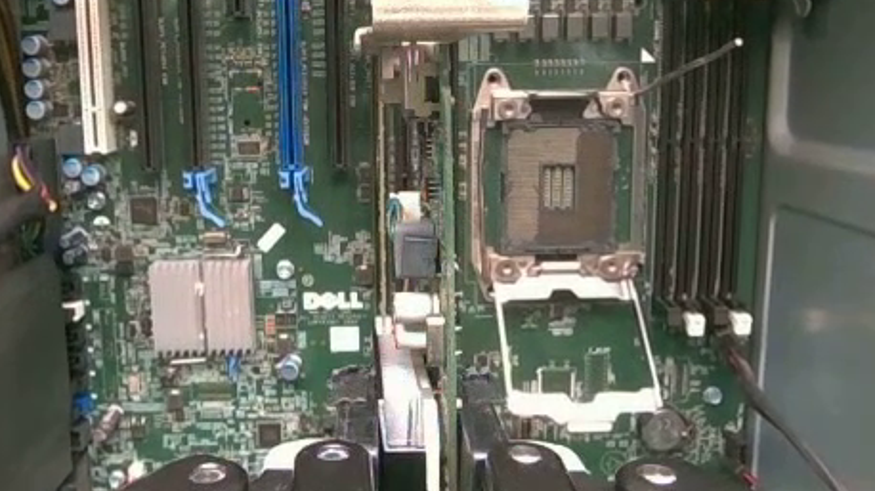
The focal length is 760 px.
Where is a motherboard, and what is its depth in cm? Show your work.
Position in the image: (235, 341)
Opposite edges: (61, 177), (762, 120)
Span in the image = √((762 - 61)² + (177 - 120)²) = 703 px
Actual span ≈ 30.6 cm
Distance from the camera = focal length · actual span / span in the image = 760 · 30.6 / 703 = 33.1 cm
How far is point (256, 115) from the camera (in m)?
0.33
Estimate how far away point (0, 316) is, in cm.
26.3
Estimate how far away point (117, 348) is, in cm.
33.9
